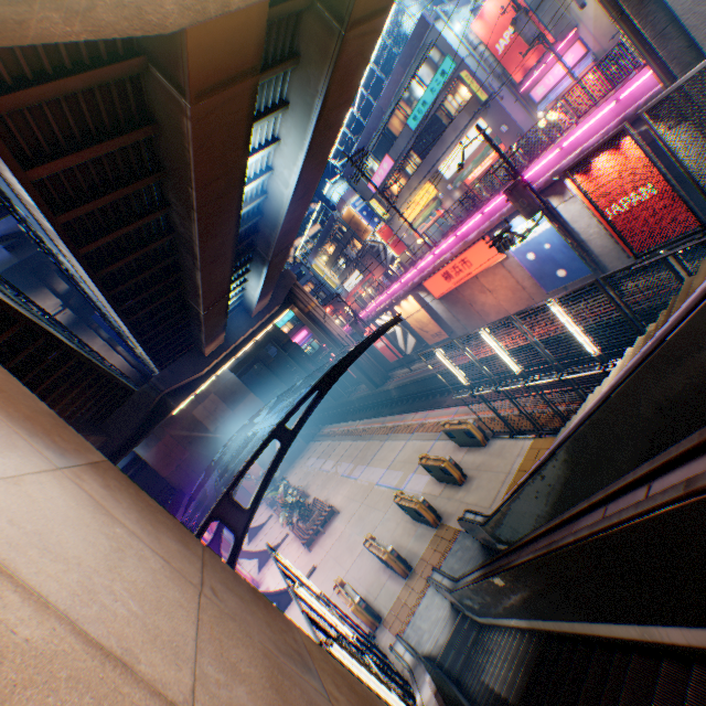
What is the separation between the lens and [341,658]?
5.56 metres

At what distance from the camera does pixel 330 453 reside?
3197 centimetres

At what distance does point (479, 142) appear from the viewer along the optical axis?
27.3 m

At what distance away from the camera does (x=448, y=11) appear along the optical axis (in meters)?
24.1

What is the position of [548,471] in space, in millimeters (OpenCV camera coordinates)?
(3274, 1983, 5902)

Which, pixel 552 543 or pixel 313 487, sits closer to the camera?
pixel 552 543

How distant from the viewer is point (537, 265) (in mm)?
18281

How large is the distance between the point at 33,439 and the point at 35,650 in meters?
2.18

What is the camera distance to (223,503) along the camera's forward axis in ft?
36.0

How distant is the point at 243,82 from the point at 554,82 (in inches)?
989

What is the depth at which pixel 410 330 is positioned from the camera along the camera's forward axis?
30781 millimetres

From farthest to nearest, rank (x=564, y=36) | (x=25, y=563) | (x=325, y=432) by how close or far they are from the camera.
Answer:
(x=325, y=432), (x=564, y=36), (x=25, y=563)

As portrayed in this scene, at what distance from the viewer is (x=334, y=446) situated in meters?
32.8

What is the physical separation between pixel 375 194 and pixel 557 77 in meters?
17.8

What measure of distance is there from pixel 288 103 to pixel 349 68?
2592mm

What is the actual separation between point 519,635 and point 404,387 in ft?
87.7

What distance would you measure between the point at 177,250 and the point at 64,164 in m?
7.31

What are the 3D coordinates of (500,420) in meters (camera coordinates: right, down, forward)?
(6.56, 3.02, 15.73)

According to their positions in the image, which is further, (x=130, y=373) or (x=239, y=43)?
(x=130, y=373)

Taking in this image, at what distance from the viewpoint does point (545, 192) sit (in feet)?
53.4

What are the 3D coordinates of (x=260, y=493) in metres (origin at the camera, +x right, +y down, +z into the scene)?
(-2.98, 4.55, 11.43)

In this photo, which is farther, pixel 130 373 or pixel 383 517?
pixel 130 373

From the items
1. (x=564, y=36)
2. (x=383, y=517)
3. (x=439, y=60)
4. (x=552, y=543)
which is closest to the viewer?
(x=552, y=543)
